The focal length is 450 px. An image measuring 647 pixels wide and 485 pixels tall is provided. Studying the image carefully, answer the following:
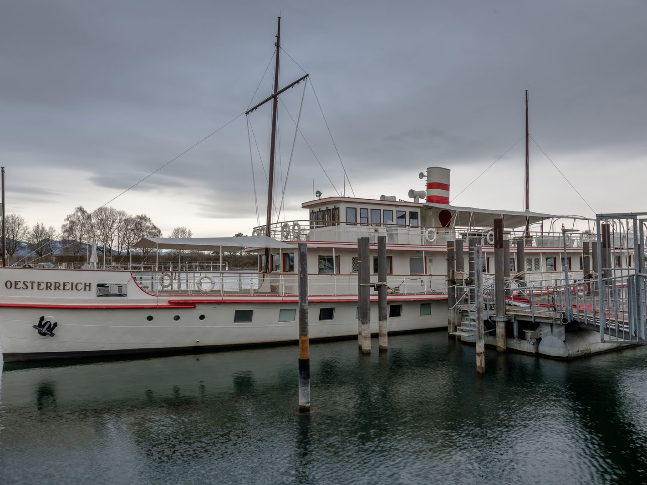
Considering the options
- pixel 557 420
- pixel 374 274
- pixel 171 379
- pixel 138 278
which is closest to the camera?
pixel 557 420

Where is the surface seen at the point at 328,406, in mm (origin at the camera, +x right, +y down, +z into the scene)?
(135, 4615, 12616)

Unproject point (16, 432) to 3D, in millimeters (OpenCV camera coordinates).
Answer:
(-7578, 4689, 10890)

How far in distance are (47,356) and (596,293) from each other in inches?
1056

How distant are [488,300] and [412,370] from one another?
6.55 metres

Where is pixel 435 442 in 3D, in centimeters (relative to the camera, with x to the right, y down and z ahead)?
(259, 465, 1052)

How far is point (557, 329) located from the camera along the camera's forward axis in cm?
1772

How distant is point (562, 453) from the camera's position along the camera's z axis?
1008cm

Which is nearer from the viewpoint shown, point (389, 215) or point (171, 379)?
point (171, 379)

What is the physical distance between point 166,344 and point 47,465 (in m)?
8.87

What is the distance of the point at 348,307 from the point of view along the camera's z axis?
2145cm

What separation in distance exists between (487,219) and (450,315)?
32.2 feet

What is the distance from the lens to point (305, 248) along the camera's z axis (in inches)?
489

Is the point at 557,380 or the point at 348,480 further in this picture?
the point at 557,380

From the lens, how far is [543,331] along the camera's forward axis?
1807 cm

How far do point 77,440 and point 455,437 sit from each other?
8959mm

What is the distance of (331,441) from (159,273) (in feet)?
36.1

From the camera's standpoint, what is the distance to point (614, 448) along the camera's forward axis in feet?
33.8

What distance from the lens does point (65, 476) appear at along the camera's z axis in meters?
8.82

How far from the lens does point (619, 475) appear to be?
915 cm

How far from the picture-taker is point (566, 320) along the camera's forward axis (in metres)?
17.0

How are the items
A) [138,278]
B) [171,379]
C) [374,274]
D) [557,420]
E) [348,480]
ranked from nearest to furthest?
1. [348,480]
2. [557,420]
3. [171,379]
4. [138,278]
5. [374,274]
